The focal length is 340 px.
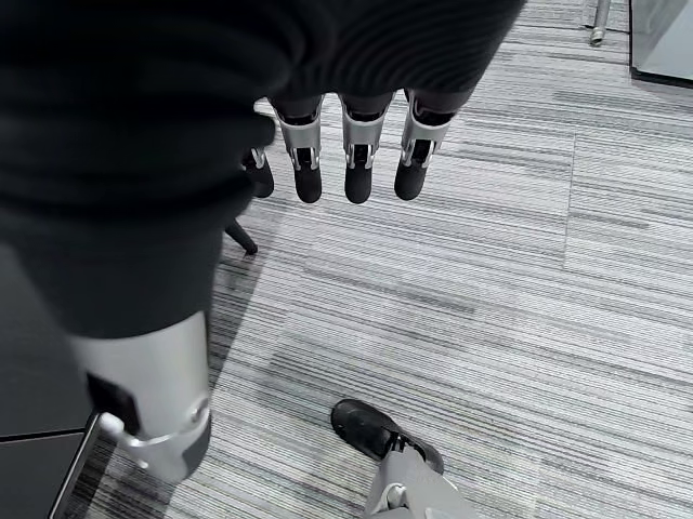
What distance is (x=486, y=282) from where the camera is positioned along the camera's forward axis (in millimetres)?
608

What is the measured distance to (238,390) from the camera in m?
0.606

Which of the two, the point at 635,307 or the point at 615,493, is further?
the point at 635,307

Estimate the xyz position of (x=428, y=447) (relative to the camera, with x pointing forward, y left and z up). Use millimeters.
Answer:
(511, -147, -259)

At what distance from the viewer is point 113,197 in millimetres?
55

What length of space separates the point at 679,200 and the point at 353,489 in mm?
757

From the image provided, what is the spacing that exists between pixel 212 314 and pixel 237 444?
0.241m

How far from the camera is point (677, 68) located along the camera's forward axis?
67.0 cm

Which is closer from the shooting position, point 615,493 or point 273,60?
point 273,60

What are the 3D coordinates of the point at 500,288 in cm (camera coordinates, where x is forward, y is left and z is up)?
(60.1, -30.0, -2.5)

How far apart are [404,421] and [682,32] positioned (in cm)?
86.9

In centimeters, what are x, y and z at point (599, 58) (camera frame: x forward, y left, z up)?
(74.7, -59.2, 47.4)

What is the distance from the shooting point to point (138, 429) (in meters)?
0.107

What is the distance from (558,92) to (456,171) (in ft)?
0.956

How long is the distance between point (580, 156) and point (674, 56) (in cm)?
27.3

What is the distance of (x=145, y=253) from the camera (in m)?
0.065

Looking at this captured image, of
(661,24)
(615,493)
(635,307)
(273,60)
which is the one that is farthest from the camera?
(661,24)

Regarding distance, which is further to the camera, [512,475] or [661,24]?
[661,24]

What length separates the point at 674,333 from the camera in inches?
20.96

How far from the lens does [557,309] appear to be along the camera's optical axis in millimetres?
574

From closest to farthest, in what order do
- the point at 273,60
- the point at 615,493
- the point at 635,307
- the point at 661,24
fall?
the point at 273,60 < the point at 615,493 < the point at 635,307 < the point at 661,24

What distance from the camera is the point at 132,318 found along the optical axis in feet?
0.270

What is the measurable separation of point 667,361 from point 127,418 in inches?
28.37
